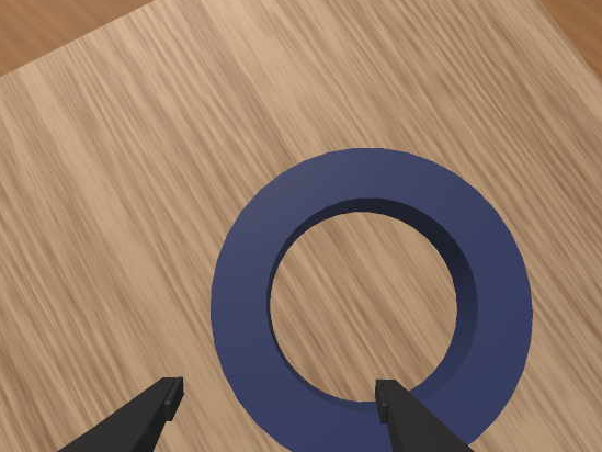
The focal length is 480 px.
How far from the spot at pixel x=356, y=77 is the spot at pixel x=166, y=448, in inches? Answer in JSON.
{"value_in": 6.7}

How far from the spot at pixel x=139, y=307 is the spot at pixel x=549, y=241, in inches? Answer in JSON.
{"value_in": 6.7}

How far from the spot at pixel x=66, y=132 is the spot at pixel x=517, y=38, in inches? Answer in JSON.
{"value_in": 8.1}

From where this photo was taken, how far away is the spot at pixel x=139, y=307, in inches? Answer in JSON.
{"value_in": 7.7}

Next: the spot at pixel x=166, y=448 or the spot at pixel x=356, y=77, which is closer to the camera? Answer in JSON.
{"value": "spot at pixel x=166, y=448"}

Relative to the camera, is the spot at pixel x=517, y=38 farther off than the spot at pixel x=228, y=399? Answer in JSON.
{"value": true}

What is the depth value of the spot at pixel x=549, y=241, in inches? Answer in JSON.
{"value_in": 7.9}

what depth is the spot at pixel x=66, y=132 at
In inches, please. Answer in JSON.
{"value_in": 8.3}

